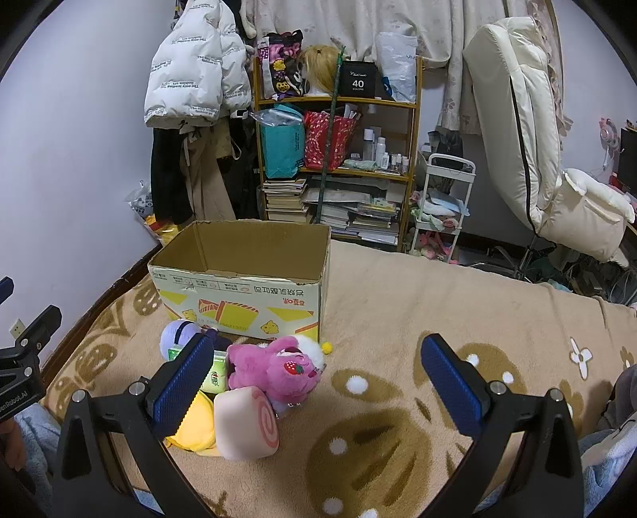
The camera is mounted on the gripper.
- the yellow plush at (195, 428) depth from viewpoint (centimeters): 20
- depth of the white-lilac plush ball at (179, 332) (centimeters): 28
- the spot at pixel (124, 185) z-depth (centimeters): 87
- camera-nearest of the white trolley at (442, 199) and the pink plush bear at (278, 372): pink plush bear
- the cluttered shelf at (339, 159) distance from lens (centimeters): 100
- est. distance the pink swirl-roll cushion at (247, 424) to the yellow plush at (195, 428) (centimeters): 7
